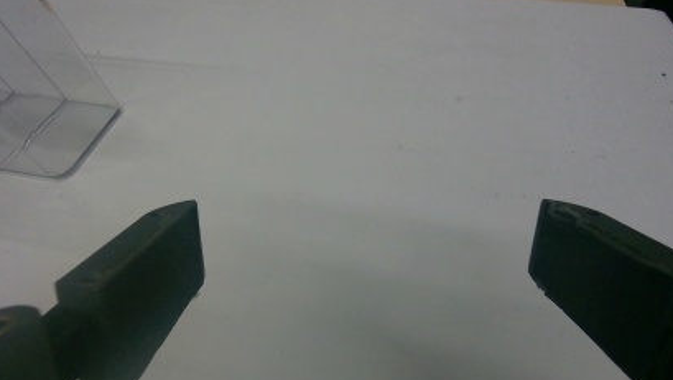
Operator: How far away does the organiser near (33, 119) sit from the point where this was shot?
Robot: 21.5cm.
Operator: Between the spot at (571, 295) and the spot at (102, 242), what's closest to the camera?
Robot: The spot at (571, 295).
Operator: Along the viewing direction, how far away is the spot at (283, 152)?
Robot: 19.5cm.
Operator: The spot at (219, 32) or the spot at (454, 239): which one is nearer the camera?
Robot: The spot at (454, 239).
